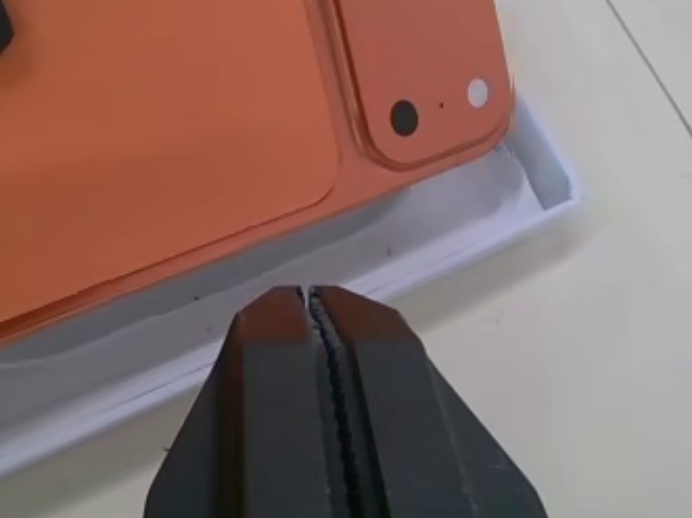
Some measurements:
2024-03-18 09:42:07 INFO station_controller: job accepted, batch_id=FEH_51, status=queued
The surface at 492,291 and the white box located at 180,366: which one is nearer to the camera? Reply in plain English.
From the camera's viewpoint, the closer of the surface at 492,291 and the white box located at 180,366 is the white box located at 180,366.

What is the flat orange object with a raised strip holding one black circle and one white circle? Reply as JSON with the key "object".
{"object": "smartphone"}

Estimate how far from the lens the surface at 63,399 is. Answer in m. Reply in plain English.
From the viewpoint of this photo, the surface at 63,399 is 0.162 metres away.

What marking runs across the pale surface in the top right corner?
A thin, dark straight line runs diagonally across it.

Depth to the surface at 304,366, please. Answer in m. Reply in plain English.
The surface at 304,366 lies at roughly 0.076 metres from the camera.

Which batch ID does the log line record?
FEH_51

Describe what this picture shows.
A dark gripper with its jaws nearly closed is in front of an orange phone resting in a shallow white box on a pale surface.

